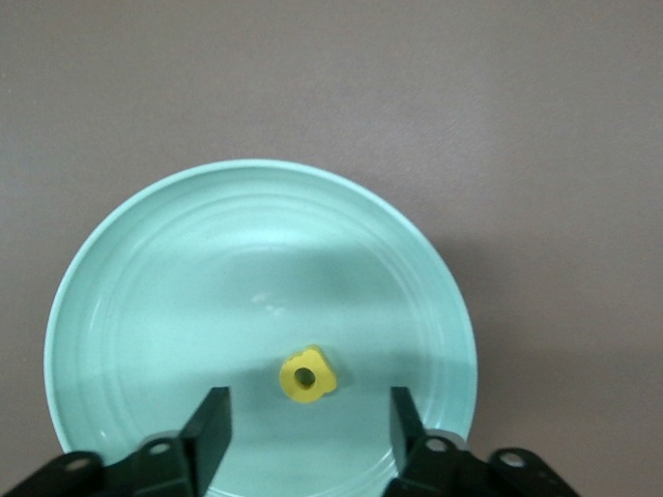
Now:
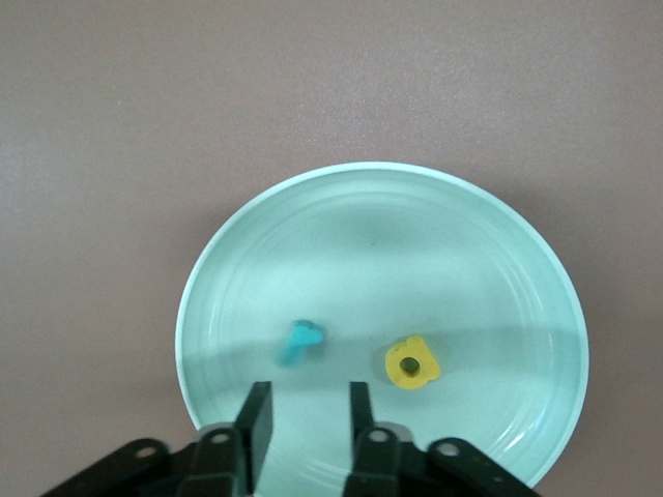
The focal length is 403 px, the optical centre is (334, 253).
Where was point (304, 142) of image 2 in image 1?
[204, 143]
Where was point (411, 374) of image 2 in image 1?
[306, 386]
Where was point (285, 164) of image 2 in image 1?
[185, 164]
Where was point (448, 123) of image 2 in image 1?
[347, 132]
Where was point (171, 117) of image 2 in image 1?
[68, 110]
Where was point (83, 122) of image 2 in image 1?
out of view
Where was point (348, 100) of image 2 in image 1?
[250, 105]
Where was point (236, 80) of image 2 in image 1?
[138, 77]
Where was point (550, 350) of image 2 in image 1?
[443, 361]
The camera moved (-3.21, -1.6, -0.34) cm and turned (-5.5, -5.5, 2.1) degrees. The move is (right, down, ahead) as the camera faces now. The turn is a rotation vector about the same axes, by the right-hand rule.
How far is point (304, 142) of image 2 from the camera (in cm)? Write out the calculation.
Same point in image 1: (204, 143)
Lens distortion: small
Corrected for the turn = (204, 143) rotated by (5.5, 5.5, -2.1) degrees = (238, 108)
Parallax in x = 238 - 304 = -66 px
Pixels from centre = 238 - 334 = -96 px
Depth = (focal length * move right - pixels from centre * move ahead) / parallax = (403 * (-3.21) - (-96) * (-0.34)) / (-66) = (-1293.63 - 32.64) / (-66) = -1326.27 / (-66) = 20.1 cm
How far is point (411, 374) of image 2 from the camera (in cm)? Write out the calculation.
Same point in image 1: (306, 386)
Lens distortion: small
Corrected for the turn = (306, 386) rotated by (5.5, 5.5, -2.1) degrees = (349, 344)
Parallax in x = 349 - 411 = -62 px
Pixels from centre = 349 - 334 = 15 px
Depth = (focal length * move right - pixels from centre * move ahead) / parallax = (403 * (-3.21) - 15 * (-0.34)) / (-62) = (-1293.63 - (-5.1)) / (-62) = -1288.53 / (-62) = 20.8 cm
